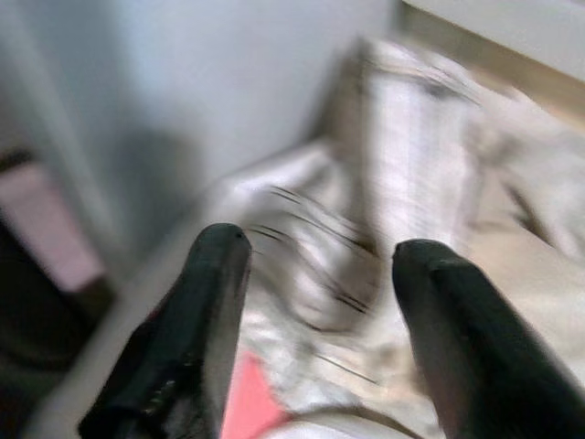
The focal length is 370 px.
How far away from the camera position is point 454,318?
0.07 metres

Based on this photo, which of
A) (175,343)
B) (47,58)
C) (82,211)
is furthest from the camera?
(82,211)

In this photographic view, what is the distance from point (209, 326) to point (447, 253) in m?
0.06

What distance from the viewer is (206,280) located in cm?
7.2

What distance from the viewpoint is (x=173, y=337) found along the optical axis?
61 millimetres

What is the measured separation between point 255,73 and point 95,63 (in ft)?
0.27

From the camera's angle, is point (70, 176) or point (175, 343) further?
point (70, 176)

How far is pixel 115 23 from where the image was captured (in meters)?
0.13

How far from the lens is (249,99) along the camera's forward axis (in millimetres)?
204

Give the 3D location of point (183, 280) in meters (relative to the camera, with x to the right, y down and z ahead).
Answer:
(-0.022, 0.013, 0.072)

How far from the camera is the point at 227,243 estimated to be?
0.294 feet

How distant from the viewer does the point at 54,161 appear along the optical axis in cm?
16.0

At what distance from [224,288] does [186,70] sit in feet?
0.42

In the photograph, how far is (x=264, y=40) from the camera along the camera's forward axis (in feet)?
0.63

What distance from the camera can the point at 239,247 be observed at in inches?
3.70

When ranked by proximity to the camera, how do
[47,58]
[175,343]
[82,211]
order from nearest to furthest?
[175,343] → [47,58] → [82,211]

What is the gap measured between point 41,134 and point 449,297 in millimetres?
161

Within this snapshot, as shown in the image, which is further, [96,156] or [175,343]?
[96,156]

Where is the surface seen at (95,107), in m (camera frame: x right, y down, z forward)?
(-0.081, -0.043, 0.150)

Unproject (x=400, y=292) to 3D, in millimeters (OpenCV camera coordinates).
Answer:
(26, 19, 92)

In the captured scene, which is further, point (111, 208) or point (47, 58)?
point (111, 208)

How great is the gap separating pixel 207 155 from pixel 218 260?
13.7 cm

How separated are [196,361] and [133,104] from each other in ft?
0.44
